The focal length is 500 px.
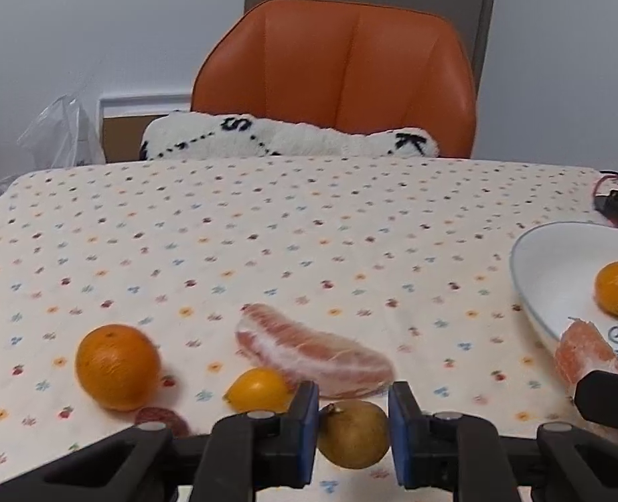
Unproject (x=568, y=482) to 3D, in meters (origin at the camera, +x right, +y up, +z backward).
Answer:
(0.043, -0.039, -0.069)

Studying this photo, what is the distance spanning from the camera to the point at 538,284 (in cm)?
29.8

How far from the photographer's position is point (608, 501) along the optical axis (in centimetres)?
5.7

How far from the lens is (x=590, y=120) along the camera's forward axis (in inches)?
46.35

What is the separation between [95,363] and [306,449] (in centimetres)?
13.8

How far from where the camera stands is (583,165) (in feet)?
3.994

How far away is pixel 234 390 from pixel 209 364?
0.037m

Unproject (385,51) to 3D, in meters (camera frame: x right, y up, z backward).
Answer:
(0.122, 0.336, -0.787)

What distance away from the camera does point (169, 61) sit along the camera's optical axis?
5.060 ft

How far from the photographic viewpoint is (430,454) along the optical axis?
0.321 ft

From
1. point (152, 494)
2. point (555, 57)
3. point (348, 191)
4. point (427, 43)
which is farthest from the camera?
point (555, 57)

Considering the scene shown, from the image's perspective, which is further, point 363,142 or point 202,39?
point 202,39

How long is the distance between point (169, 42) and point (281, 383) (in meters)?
1.558

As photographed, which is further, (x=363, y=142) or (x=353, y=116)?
(x=353, y=116)

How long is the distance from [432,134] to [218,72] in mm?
367

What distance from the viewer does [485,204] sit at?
45.3 cm

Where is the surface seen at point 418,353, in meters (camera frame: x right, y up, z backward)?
(0.061, -0.057, -0.269)

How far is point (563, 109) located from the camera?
4.203 ft

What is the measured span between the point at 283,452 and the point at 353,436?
0.044 meters

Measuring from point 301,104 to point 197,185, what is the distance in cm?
44.6

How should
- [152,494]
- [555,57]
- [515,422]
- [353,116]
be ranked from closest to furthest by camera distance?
[152,494] < [515,422] < [353,116] < [555,57]

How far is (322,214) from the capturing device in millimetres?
411

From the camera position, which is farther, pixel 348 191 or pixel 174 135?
pixel 174 135
